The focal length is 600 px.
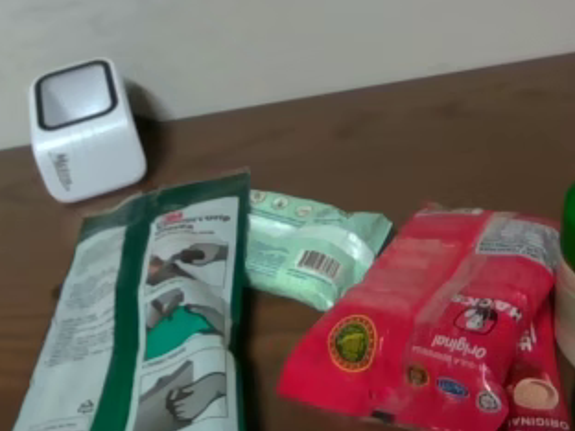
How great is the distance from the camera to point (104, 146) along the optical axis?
49.6cm

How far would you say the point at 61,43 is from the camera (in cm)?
58.5

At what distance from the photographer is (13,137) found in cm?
64.8

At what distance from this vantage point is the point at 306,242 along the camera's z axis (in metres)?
0.37

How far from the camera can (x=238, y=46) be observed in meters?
0.58

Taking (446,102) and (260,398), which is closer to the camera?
(260,398)

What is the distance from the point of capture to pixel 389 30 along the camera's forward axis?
0.57m

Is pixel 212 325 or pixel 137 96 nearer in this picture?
pixel 212 325

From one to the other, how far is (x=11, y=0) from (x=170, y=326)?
416 mm

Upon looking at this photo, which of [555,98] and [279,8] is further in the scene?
[279,8]

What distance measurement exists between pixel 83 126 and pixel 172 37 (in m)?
0.14

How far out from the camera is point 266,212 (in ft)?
1.32

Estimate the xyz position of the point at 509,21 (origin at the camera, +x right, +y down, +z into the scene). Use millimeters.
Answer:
(209, -184, 565)

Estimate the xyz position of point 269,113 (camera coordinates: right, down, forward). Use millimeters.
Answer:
(-18, -103, 596)

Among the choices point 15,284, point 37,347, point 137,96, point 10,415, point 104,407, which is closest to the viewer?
point 104,407

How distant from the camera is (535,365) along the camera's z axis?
27.1 cm

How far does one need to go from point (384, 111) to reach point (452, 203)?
0.16 meters

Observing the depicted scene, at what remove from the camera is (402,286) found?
1.020 ft

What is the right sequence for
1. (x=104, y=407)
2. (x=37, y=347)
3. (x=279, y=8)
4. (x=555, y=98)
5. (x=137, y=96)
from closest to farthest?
(x=104, y=407) < (x=37, y=347) < (x=555, y=98) < (x=279, y=8) < (x=137, y=96)

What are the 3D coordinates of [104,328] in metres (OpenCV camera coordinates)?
(-0.107, 0.066, 0.347)

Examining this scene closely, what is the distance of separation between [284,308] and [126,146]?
225mm

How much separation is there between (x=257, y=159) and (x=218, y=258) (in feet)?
0.58

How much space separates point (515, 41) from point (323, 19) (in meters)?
0.19
